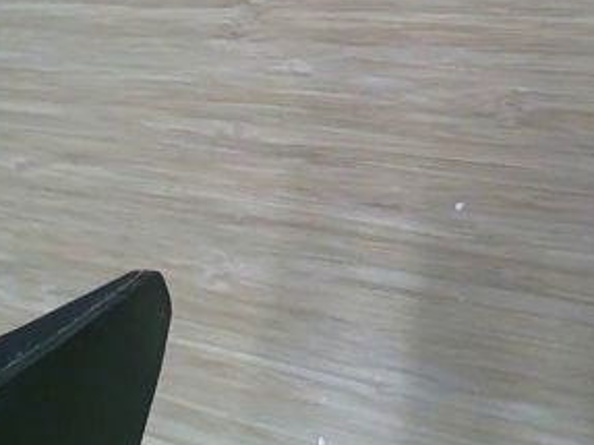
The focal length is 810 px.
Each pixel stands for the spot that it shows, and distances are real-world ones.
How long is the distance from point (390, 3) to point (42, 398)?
7.19 inches

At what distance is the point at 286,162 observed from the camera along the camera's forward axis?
0.266 meters

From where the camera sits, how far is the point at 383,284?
9.49 inches

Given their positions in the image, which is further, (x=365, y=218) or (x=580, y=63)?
(x=365, y=218)

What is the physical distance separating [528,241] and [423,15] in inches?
3.09

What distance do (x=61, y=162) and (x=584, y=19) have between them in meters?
0.201

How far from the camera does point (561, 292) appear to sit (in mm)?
212

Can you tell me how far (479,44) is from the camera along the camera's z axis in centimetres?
23.5

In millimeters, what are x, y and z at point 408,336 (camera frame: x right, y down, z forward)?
(33, 33, 235)

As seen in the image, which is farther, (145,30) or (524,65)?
(145,30)

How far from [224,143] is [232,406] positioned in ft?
0.285

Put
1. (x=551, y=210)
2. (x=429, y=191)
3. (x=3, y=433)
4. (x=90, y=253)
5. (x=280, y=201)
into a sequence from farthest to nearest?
(x=90, y=253)
(x=280, y=201)
(x=429, y=191)
(x=551, y=210)
(x=3, y=433)

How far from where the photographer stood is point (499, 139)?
227 millimetres

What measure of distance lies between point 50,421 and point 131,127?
0.206 m

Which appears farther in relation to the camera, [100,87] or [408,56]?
[100,87]

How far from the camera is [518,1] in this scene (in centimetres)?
23.0

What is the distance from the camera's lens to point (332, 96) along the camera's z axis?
0.260 metres

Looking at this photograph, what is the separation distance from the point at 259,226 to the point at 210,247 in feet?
0.067

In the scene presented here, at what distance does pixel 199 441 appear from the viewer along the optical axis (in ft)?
0.883

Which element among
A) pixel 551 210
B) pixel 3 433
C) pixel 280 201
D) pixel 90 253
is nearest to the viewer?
pixel 3 433

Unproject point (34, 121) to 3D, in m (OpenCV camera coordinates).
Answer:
(-0.101, -0.040, 0.332)

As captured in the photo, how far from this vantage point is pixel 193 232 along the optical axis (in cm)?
28.2

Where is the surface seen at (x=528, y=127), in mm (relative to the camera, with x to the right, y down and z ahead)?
(66, -27, 223)
